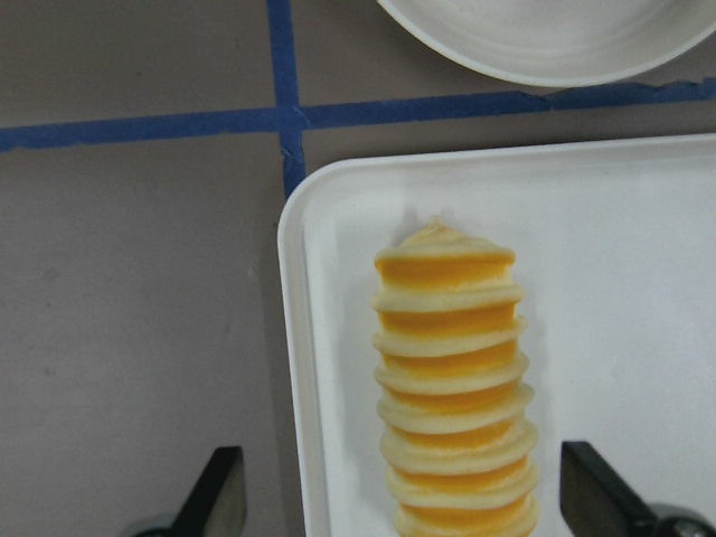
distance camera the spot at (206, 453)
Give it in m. 0.246 metres
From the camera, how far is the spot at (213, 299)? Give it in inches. 9.2 inches
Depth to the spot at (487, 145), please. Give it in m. 0.231 metres
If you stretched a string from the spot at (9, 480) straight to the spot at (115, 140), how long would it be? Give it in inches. 6.6 inches
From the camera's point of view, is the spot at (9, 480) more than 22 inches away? No
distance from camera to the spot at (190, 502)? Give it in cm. 11.5 centimetres
